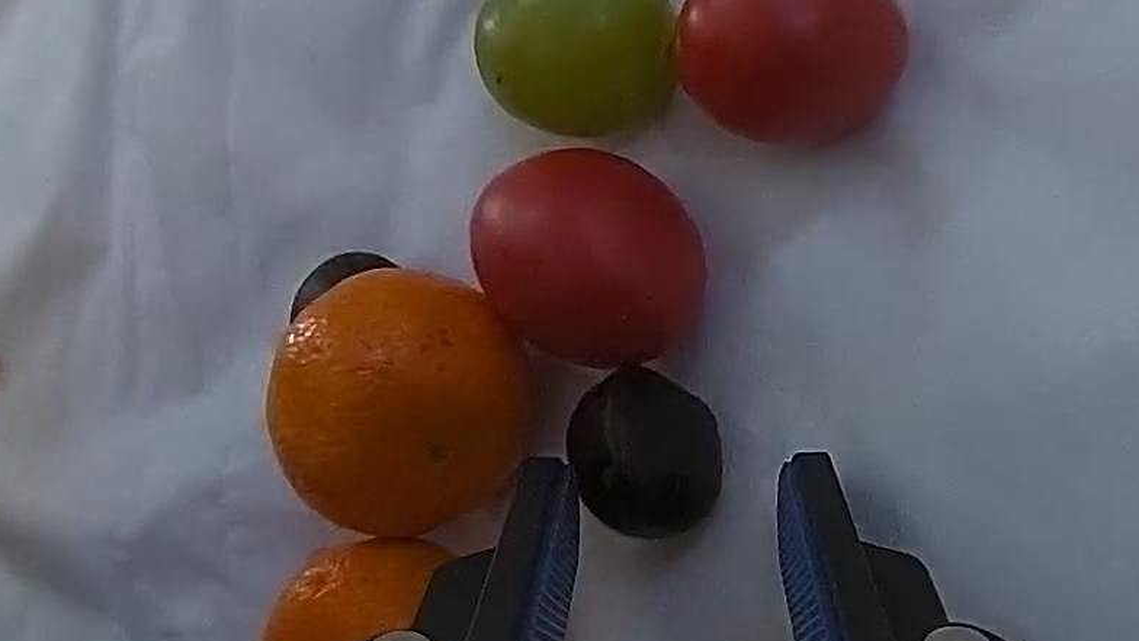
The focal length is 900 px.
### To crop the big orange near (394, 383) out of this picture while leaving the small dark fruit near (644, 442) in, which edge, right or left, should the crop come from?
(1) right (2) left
2

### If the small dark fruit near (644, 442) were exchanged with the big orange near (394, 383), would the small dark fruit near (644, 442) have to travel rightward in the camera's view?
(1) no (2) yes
1

